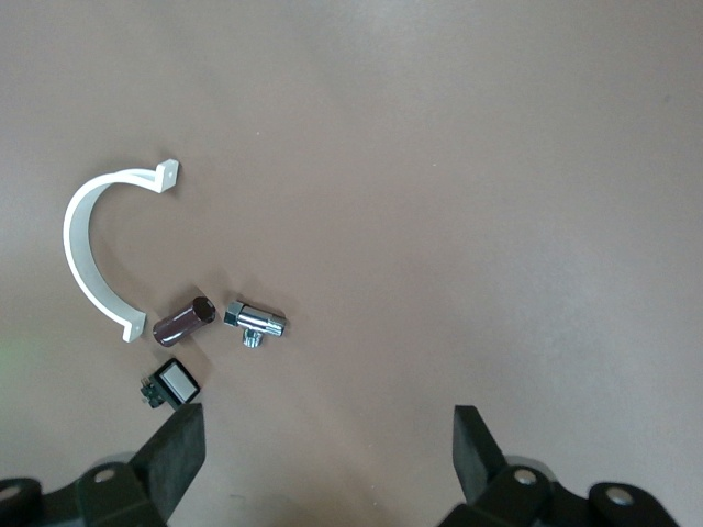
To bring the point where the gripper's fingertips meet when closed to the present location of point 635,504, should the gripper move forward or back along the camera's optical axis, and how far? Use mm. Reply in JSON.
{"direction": "back", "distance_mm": 73}

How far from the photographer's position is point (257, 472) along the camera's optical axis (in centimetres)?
51.0

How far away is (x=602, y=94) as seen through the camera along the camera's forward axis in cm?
31.8

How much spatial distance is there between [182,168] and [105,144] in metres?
0.079

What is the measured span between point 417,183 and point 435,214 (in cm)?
3.1

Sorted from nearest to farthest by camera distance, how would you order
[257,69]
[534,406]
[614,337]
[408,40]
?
1. [408,40]
2. [257,69]
3. [614,337]
4. [534,406]

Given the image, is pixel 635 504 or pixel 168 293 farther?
pixel 168 293

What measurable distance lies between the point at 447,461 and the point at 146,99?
466 mm

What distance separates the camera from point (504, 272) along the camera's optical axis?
37.6 centimetres

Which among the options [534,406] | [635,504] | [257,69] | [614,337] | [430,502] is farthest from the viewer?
[430,502]

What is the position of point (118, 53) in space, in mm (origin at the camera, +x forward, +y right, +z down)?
(367, -206, -187)

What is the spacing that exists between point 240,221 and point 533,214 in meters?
0.262

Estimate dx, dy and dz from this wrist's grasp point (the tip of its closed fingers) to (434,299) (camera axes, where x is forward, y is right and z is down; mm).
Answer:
(232, 84, -33)

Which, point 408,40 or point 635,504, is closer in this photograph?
point 635,504

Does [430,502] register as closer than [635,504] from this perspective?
No

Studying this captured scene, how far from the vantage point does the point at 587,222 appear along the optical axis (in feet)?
1.150

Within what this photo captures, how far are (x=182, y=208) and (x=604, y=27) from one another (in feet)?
1.241

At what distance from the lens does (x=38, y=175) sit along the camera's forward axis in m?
0.421

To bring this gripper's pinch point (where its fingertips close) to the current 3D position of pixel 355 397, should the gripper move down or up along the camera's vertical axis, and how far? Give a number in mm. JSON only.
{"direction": "down", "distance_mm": 74}

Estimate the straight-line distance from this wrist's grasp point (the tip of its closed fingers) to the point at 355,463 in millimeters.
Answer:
353

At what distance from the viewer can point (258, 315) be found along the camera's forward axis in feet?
1.374

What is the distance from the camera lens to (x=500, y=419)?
428 mm

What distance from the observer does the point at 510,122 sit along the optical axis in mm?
335

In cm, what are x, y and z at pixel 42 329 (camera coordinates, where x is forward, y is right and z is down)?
(49.1, -36.4, 7.2)

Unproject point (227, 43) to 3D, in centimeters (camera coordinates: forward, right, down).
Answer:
(35.0, -10.5, -18.6)

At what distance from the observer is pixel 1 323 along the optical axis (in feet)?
1.633

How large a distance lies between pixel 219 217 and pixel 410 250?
0.183 meters
